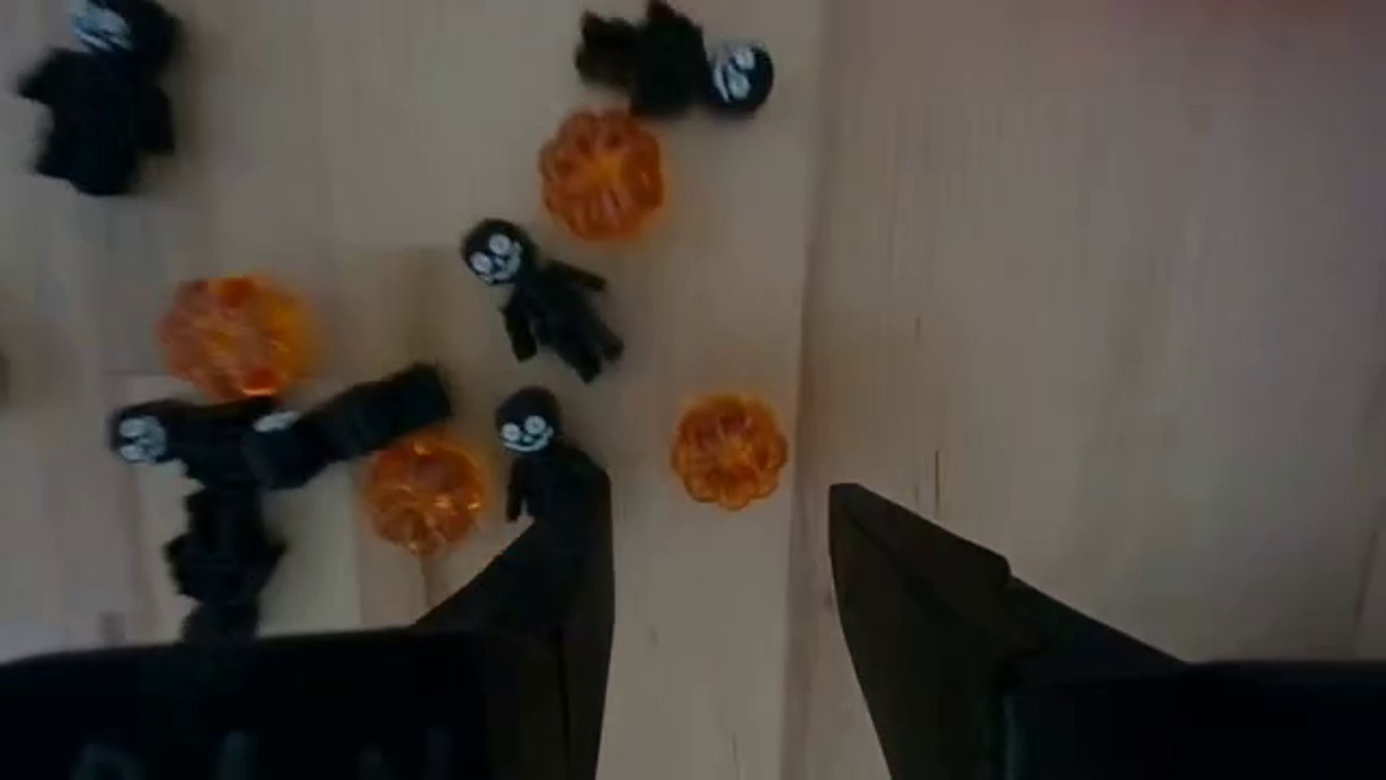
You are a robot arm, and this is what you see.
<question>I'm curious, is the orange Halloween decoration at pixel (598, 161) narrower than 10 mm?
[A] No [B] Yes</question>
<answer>A</answer>
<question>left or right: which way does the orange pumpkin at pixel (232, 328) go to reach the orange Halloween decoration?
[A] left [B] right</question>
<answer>B</answer>
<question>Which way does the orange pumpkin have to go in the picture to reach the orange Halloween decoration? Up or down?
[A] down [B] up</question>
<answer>B</answer>
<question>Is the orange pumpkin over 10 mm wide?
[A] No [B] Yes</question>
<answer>B</answer>
